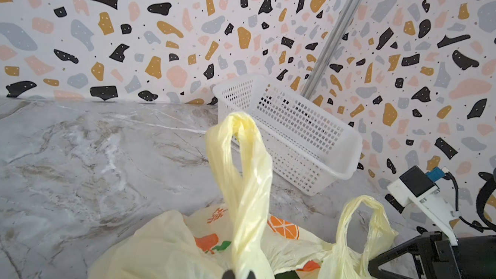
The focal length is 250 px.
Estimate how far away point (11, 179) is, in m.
0.365
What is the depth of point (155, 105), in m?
0.625
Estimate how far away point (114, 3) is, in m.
0.499
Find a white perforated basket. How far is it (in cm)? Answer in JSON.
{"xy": [312, 144], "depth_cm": 72.7}
